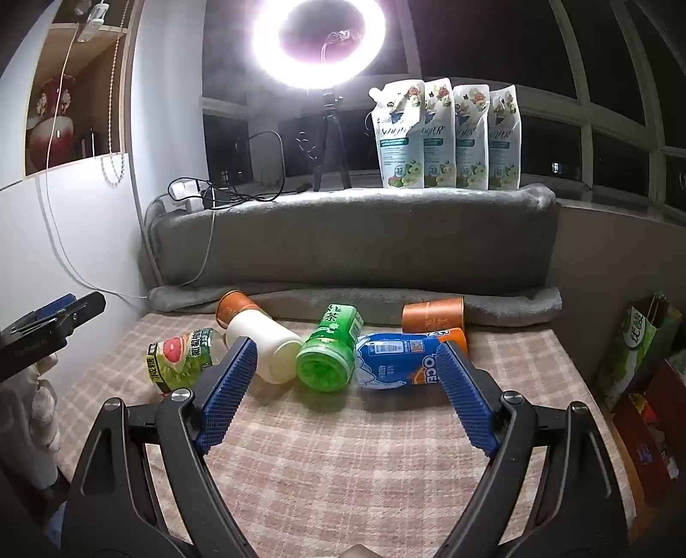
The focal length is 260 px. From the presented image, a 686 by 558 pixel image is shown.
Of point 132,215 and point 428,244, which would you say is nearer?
point 428,244

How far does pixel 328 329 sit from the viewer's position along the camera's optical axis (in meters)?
0.312

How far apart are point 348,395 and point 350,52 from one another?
568mm

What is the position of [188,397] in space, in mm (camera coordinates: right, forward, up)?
(-50, 67, -40)

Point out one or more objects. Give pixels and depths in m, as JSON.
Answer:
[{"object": "checked tablecloth", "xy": [343, 451], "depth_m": 0.213}]

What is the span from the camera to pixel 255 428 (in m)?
0.242

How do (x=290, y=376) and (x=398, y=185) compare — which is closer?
(x=290, y=376)

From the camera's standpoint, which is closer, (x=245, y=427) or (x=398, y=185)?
(x=245, y=427)

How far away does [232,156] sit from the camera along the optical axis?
96.4 cm

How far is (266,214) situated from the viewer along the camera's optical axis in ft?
1.409

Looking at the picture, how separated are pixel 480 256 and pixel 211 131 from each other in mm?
923

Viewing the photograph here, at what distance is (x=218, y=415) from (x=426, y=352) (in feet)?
0.758

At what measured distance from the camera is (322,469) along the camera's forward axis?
0.633ft

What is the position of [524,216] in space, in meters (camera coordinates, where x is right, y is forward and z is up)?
(0.276, 0.332, 0.085)

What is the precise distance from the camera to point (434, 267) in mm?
401

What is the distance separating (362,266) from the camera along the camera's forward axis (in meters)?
0.428

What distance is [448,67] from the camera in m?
0.809

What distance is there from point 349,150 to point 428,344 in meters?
1.037
